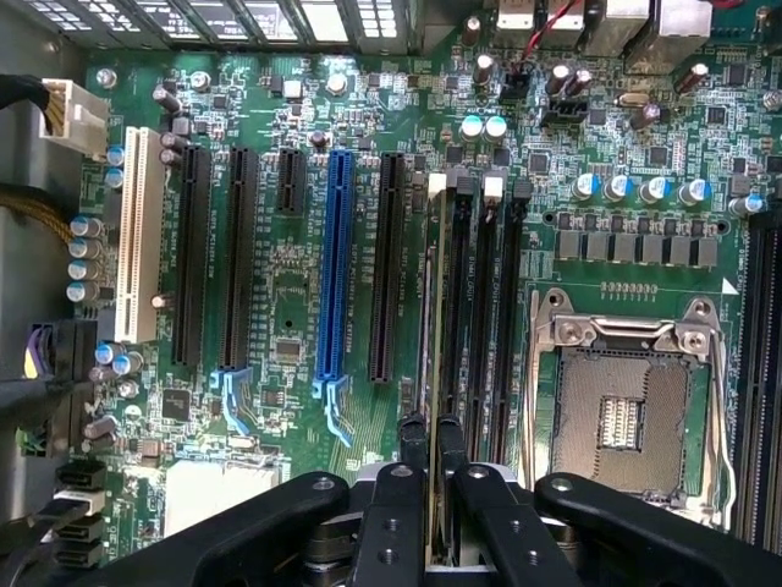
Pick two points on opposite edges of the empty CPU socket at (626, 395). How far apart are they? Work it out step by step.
Real size ≈ 7.1 cm
Edges: (527, 389), (709, 401)
Apparent size = √((709 − 527)² + (401 − 389)²) = 182 px
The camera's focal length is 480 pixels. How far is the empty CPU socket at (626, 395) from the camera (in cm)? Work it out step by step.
Depth = focal length × real size / apparent size = 480 × 7.1 / 182 = 18.7 cm
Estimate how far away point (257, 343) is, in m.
0.201
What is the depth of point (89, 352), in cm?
20.2
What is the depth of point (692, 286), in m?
0.186
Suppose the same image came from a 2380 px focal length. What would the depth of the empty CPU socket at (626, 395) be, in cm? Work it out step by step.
Depth = focal length × real size / apparent size = 2380 × 7.1 / 182 = 92.8 cm
